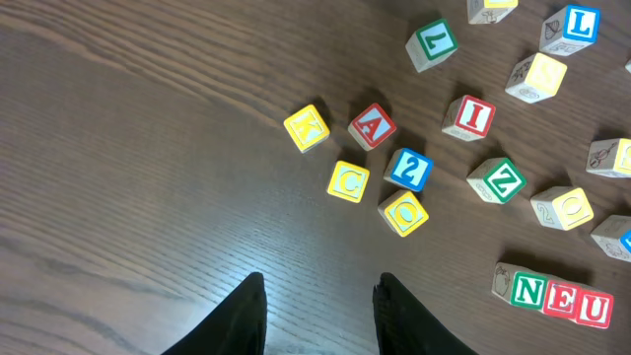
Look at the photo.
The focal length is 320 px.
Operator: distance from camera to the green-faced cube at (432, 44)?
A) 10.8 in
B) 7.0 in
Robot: A
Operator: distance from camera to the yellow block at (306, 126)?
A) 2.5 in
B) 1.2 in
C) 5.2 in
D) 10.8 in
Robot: D
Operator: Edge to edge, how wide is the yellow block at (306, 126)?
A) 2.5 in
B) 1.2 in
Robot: B
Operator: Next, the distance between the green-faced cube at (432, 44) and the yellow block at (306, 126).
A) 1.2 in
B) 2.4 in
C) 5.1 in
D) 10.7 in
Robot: C
